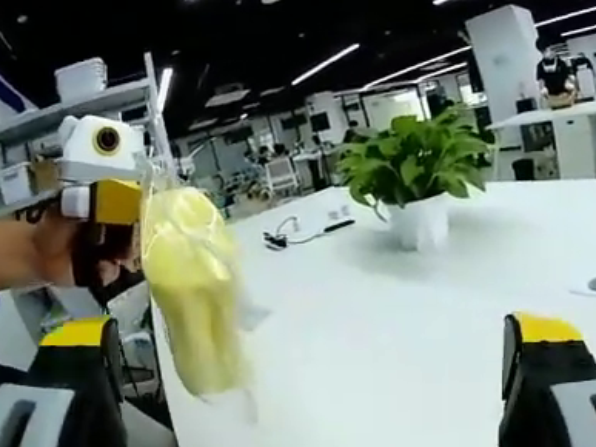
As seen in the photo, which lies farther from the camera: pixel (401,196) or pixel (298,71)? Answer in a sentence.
The farther one is pixel (298,71).
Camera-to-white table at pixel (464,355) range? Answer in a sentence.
That's 14.5 inches.
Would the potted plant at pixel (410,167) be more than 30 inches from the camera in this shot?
no
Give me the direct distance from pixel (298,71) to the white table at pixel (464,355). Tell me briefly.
Estimated: 218.6 inches.
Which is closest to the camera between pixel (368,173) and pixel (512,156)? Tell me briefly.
Pixel (368,173), by the look of it.
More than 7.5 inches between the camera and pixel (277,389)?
yes
